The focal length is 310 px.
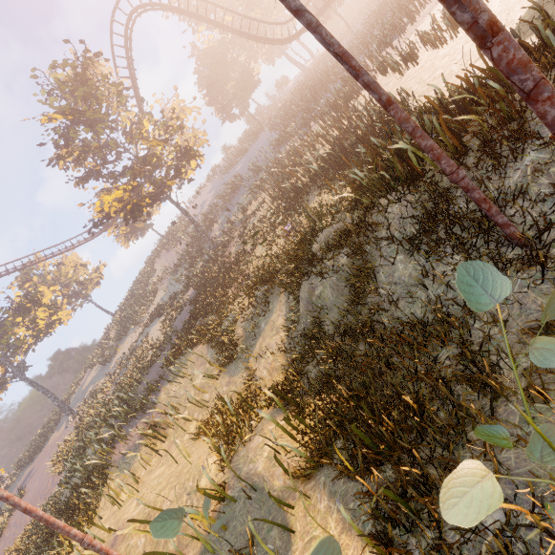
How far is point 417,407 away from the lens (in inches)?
173

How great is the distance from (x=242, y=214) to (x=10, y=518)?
100.0 feet

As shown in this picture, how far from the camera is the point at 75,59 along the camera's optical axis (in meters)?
19.6

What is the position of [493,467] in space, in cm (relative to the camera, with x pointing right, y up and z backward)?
(221, -194, -319)

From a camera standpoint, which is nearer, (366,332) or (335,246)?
(366,332)

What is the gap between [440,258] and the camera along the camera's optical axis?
549cm

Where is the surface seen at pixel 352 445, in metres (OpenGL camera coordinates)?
(1.21, -2.69, -5.00)

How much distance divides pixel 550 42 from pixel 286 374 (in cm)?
886

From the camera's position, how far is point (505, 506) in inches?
101

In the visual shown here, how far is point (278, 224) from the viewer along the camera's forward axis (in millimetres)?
17111

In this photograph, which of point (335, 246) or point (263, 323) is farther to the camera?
point (263, 323)

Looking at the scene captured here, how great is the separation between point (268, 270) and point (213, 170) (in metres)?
55.7

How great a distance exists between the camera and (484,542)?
9.49ft

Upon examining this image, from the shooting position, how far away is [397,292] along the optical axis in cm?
617

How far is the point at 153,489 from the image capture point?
9.24m

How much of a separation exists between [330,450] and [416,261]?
12.5ft

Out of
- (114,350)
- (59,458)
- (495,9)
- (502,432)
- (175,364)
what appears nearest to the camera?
(502,432)

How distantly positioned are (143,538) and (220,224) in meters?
27.2

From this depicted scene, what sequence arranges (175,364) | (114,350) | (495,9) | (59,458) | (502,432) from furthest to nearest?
(114,350) → (59,458) → (175,364) → (495,9) → (502,432)

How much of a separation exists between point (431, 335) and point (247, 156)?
44728 mm

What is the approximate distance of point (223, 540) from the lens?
233 inches

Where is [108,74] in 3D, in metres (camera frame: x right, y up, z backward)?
(-11.77, 14.18, -20.84)

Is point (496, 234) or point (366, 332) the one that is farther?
point (366, 332)
